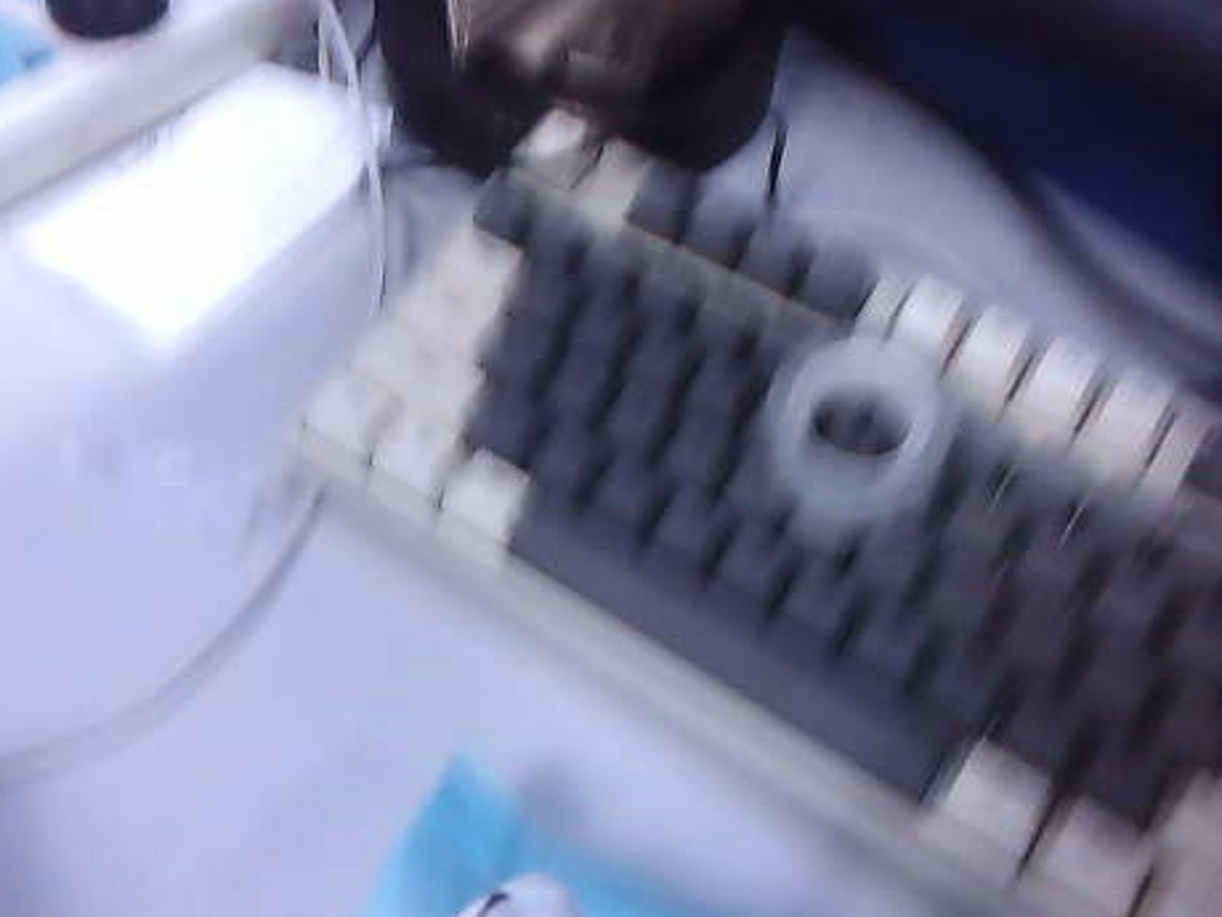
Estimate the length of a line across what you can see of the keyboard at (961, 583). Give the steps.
Physical size ≈ 13.9 cm
Edges: (844, 826), (1077, 345)
Size in the image = √((1077 − 844)² + (826 − 345)²) = 534 px
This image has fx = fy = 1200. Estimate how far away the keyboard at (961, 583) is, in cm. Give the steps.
Distance = focal length × physical size ÷ size in the image = 1200 × 13.9 ÷ 534 = 31.2 cm
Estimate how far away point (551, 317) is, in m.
0.34
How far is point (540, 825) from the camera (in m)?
0.30
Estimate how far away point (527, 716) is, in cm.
31.5
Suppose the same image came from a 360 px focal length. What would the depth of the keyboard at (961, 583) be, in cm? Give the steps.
Distance = focal length × physical size ÷ size in the image = 360 × 13.9 ÷ 534 = 9.4 cm
